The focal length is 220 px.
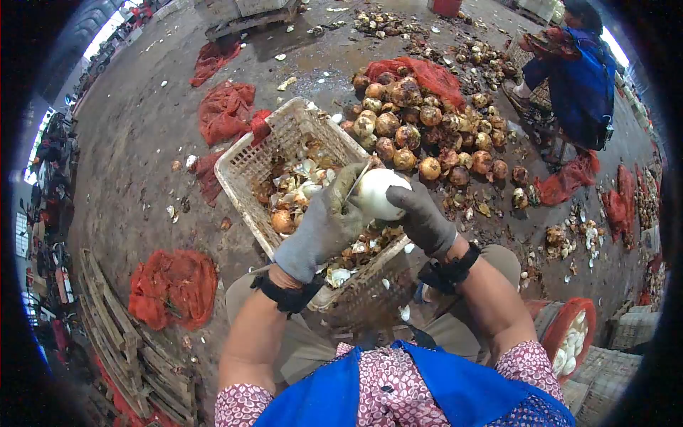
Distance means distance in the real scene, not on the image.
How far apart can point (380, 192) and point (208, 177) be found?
0.872 metres

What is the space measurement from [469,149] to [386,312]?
0.708 metres

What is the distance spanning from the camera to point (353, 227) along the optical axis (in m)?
0.260

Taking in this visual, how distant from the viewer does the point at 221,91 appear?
963 millimetres

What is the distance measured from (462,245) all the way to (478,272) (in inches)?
1.90

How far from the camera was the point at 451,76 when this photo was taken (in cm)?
80.1

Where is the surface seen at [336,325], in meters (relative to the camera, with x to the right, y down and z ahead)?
(-0.026, 0.394, 0.698)

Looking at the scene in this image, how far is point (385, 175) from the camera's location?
0.915 ft

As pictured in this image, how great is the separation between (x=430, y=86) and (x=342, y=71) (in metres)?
0.464

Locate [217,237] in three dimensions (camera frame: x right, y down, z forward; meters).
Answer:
(-0.524, 0.099, 0.793)

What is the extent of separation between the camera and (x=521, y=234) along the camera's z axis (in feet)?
2.295

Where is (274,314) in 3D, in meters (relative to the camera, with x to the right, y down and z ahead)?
(-0.091, 0.132, 0.252)

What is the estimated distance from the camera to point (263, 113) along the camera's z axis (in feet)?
2.009

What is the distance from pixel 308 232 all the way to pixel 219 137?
894 millimetres

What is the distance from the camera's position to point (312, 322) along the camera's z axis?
715 millimetres

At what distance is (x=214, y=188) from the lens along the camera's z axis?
83.1 cm

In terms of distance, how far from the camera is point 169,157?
0.925 meters

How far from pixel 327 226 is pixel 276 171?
60.7 centimetres
